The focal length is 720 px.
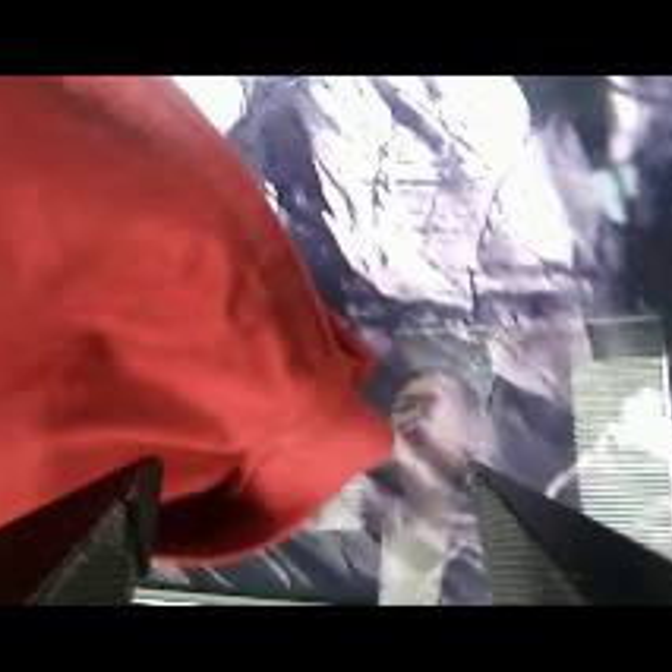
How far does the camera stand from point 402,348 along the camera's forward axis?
0.23m

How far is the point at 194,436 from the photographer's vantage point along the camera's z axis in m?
0.21

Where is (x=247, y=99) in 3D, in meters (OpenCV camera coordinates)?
(-0.023, -0.061, 0.191)

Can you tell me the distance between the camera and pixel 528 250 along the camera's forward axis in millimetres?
199

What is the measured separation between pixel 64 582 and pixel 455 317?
14.1cm

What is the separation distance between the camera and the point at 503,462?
0.25 meters

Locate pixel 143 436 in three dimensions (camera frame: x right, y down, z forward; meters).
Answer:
(-0.056, 0.029, 0.205)

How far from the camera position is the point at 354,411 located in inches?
8.23

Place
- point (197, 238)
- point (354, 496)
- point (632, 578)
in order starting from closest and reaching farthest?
point (632, 578)
point (197, 238)
point (354, 496)

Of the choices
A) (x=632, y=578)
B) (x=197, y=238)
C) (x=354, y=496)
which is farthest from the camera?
(x=354, y=496)

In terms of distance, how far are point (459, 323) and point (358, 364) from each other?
0.04 metres

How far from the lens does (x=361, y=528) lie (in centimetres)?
29.9

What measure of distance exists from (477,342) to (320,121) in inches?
3.18

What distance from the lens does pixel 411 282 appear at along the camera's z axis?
0.705 ft

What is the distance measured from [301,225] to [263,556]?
181mm

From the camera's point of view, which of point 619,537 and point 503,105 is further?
point 503,105

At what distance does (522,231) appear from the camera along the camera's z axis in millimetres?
196

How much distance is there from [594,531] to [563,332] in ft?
0.31

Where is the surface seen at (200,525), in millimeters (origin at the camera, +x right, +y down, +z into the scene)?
(-47, 66, 246)

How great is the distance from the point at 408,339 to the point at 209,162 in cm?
8.9

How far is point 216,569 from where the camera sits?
0.35 m

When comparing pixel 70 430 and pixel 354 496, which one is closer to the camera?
pixel 70 430

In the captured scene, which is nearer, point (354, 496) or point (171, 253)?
point (171, 253)
